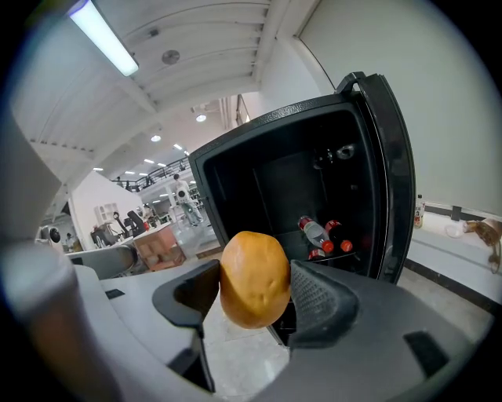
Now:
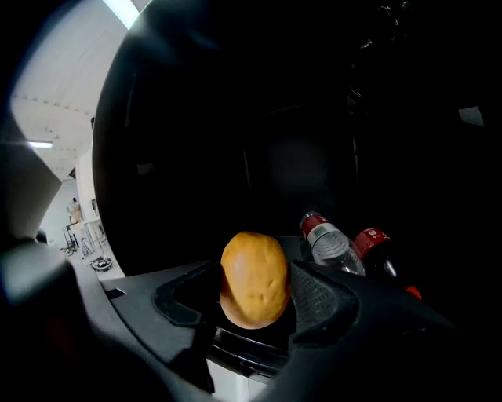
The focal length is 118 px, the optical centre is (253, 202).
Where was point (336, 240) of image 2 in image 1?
[317, 228]
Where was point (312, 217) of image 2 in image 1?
[304, 219]
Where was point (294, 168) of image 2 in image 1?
[290, 193]
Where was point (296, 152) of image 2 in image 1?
[289, 184]
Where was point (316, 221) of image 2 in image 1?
[306, 220]
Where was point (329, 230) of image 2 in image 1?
[313, 224]
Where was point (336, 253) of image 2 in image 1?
[317, 235]
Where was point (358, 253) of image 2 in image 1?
[326, 233]
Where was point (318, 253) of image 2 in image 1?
[309, 236]
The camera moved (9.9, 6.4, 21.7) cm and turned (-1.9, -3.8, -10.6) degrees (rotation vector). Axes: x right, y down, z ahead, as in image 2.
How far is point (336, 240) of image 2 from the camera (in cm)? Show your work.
Same point in image 1: (317, 228)
Lens distortion: too large to triangulate
Depth by eye ≈ 16.5 cm
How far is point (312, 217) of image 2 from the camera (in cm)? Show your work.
Same point in image 1: (304, 219)
Lens distortion: small
With the camera's turn undone = (304, 219) rotated by (1.9, 3.8, 10.6) degrees = (309, 226)
Parallax in y = 226 - 217 = 9 px, too small to triangulate
Depth by eye ≈ 25.6 cm
